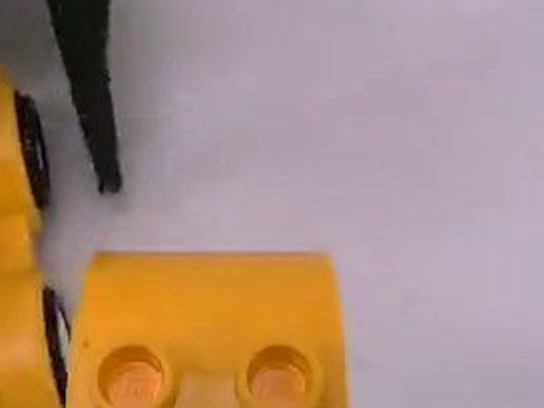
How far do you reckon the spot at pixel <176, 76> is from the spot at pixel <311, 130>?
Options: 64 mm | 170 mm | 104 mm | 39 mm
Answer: 39 mm
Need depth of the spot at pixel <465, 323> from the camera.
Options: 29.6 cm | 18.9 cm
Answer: 18.9 cm
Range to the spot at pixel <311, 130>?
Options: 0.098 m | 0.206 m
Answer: 0.206 m
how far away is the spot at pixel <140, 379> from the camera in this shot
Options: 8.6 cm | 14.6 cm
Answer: 8.6 cm
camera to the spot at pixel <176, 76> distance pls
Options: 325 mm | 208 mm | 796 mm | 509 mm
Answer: 208 mm
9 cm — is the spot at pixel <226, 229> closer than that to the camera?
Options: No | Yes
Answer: No
